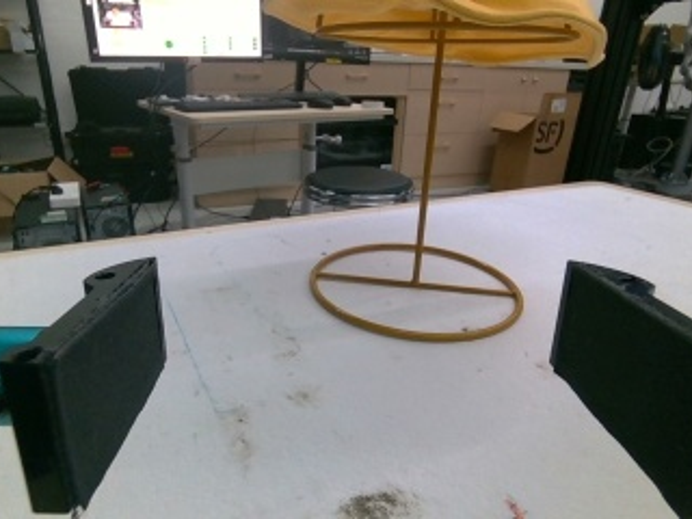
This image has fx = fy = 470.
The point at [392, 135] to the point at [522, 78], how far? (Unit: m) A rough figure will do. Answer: approx. 1.0 m
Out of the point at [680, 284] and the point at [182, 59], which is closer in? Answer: the point at [680, 284]
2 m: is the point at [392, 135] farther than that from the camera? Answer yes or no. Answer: yes
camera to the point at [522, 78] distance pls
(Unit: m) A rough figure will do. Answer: approx. 3.2 m
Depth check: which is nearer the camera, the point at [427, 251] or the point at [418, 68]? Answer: the point at [427, 251]
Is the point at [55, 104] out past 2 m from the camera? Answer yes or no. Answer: yes
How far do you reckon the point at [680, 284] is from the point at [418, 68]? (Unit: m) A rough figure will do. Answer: approx. 2.7 m
